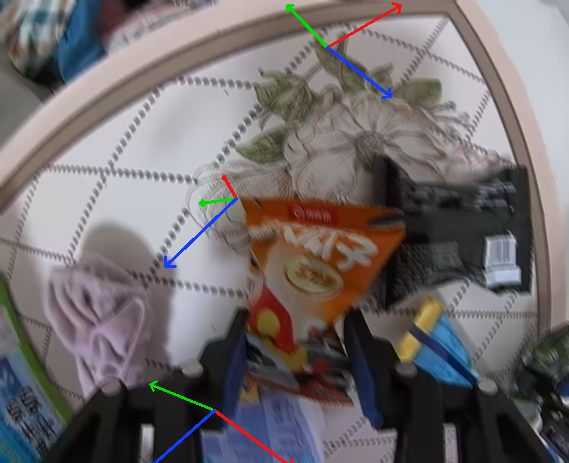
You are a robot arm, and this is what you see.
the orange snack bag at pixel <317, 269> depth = 4.2 inches
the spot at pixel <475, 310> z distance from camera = 5.9 inches
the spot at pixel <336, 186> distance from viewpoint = 5.5 inches
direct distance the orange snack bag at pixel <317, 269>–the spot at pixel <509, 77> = 8.3 inches
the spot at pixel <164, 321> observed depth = 5.5 inches
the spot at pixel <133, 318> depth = 4.6 inches
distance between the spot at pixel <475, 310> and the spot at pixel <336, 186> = 5.0 inches
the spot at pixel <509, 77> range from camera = 5.5 inches
